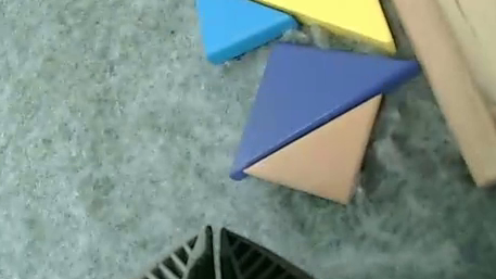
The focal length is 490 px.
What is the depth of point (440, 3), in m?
0.144
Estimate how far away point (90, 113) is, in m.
0.202
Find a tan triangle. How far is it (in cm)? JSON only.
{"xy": [320, 160], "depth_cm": 14.8}
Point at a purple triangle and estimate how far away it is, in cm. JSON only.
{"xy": [314, 88], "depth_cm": 15.1}
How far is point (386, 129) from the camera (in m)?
0.148
